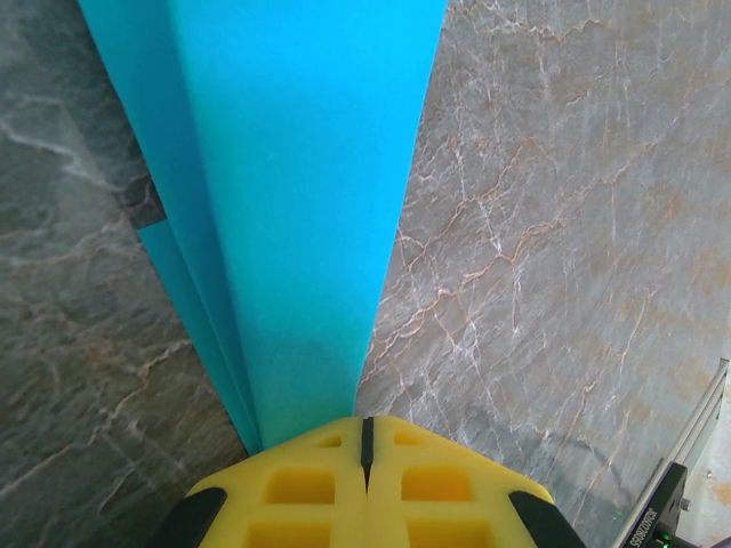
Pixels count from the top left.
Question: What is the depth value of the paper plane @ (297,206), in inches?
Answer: About 2.7 inches from the camera.

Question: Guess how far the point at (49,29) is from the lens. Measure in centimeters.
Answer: Somewhere near 4.9 centimeters.

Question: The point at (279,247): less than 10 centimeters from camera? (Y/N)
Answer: Y.

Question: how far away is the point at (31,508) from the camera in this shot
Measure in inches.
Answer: I'd estimate 2.2 inches.

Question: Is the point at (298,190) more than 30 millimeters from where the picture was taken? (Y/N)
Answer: Y.

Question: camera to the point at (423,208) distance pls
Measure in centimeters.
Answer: The point at (423,208) sits about 9.8 centimeters away.

